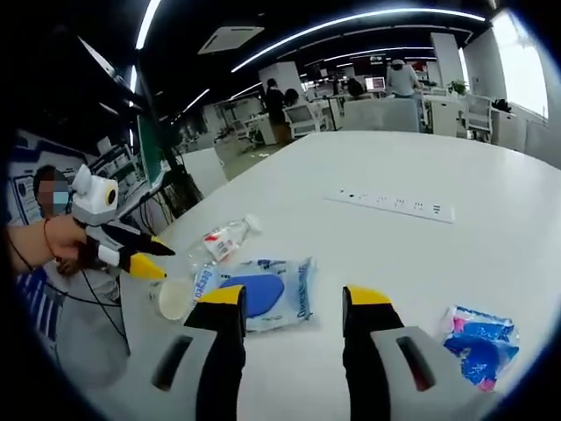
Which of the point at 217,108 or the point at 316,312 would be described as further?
the point at 217,108

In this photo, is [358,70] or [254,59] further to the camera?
[254,59]

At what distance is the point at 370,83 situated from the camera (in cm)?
245.2

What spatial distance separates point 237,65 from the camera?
12.877ft

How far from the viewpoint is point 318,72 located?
271.7cm

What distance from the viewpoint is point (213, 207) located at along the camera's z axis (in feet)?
1.85

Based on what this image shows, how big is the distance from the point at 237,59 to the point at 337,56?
108.86 inches

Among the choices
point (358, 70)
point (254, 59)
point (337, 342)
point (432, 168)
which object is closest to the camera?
point (337, 342)

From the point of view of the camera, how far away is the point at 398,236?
272 millimetres

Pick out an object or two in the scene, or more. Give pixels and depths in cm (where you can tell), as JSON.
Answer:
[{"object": "power strip", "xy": [398, 203], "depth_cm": 33.6}, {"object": "water bottle", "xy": [223, 239]}, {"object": "blue packet", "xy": [482, 344]}]

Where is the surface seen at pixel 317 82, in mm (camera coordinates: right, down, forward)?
(514, -2315, 2914)

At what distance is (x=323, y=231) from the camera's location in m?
0.34

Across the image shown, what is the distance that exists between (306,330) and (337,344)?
1.78 inches

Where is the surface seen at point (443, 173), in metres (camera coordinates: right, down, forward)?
(0.412, -0.084, 0.367)

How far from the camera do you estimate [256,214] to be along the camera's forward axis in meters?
0.46

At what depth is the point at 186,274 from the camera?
13.11 inches

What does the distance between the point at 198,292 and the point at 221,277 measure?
2.01 inches

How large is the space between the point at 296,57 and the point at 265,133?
270.8 cm
